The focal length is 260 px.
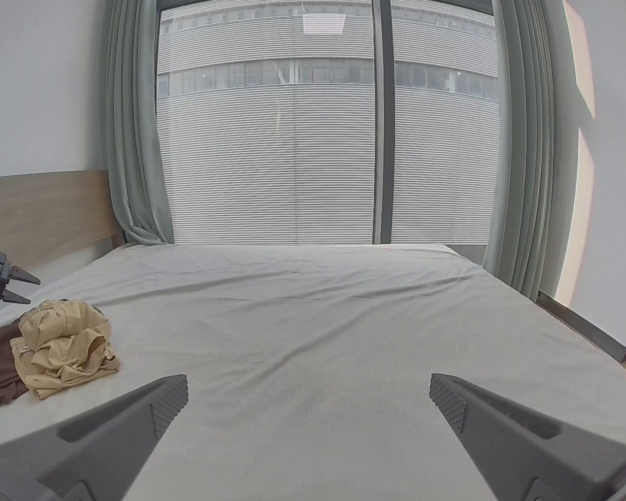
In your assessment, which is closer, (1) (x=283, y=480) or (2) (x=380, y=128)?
(1) (x=283, y=480)

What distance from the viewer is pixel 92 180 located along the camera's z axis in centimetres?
116.1

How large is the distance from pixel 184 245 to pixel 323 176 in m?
0.932

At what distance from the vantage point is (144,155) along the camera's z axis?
1.277m

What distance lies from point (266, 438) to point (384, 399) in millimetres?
218

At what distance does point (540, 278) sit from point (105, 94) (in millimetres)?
2954

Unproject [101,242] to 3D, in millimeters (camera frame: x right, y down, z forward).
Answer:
(-1276, -44, 1314)

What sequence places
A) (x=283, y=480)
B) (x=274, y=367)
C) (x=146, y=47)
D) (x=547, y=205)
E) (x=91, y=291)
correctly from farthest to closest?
1. (x=547, y=205)
2. (x=146, y=47)
3. (x=91, y=291)
4. (x=274, y=367)
5. (x=283, y=480)

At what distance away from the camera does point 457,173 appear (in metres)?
1.408

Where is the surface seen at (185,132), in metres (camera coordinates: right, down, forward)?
(-0.786, -0.726, 1.431)

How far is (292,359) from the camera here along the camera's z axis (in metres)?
0.551

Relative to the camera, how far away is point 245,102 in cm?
141.0

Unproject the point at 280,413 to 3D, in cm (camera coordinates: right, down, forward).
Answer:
(-5.6, 28.1, 41.0)

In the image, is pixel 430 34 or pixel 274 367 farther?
pixel 430 34

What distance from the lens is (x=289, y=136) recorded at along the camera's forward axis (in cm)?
147.1

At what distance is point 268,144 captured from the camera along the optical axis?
1.479 m

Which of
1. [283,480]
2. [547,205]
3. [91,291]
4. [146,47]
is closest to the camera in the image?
[283,480]

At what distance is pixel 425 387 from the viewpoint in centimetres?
45.1

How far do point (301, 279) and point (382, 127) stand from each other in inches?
38.16

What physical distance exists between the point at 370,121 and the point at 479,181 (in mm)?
761

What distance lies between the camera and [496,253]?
1.406 m

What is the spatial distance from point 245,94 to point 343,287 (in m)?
1.266
